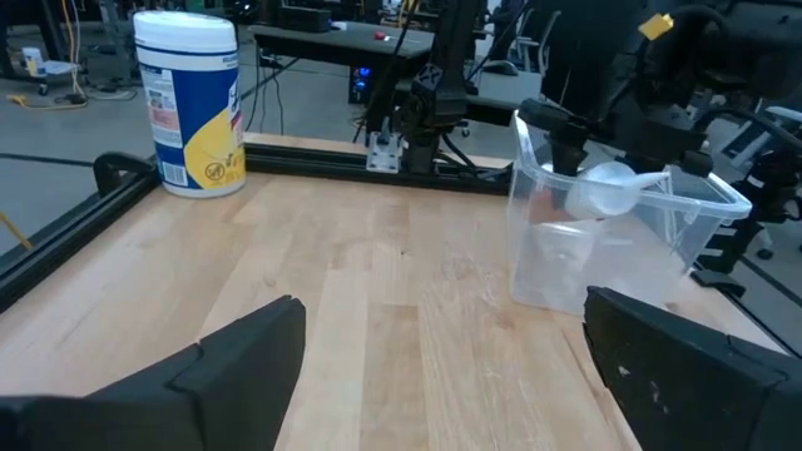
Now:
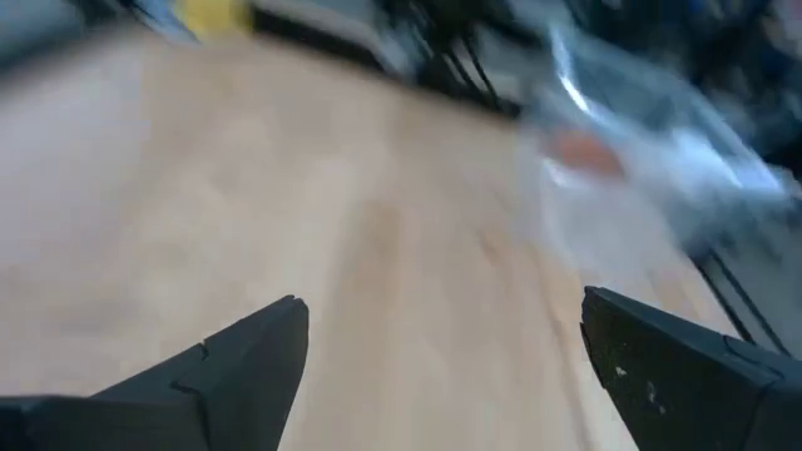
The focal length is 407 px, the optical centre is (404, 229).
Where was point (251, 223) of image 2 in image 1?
hidden
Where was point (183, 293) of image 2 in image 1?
hidden
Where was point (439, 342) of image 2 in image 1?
[475, 426]
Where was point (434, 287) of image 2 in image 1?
[459, 369]
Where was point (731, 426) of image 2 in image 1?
on the gripper
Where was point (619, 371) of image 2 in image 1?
on the gripper
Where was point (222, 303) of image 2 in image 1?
hidden
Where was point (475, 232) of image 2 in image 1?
[488, 303]
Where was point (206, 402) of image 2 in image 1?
on the gripper
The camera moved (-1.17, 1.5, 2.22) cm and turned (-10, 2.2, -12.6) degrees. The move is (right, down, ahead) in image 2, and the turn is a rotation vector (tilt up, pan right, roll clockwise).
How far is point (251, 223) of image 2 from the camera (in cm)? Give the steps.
Same point in image 1: hidden, so can't triangulate
Depth by eye: about 31.7 cm
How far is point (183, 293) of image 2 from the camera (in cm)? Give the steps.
Same point in image 1: hidden, so can't triangulate
Depth by eye: about 25.5 cm
